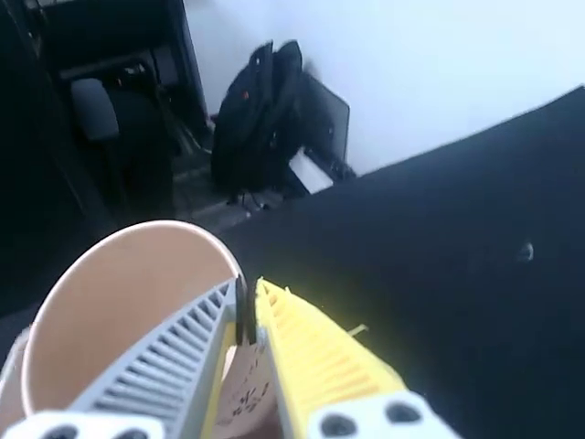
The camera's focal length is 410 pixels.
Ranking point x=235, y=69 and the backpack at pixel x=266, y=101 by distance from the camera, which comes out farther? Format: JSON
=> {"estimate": "point x=235, y=69"}
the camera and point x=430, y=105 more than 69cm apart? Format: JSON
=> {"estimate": true}
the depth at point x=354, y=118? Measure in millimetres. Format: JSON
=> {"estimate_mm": 1300}
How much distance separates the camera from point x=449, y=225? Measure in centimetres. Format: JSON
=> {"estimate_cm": 45.5}
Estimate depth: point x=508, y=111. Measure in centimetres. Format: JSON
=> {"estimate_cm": 84.9}
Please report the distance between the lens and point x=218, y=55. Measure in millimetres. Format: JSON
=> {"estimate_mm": 1842}
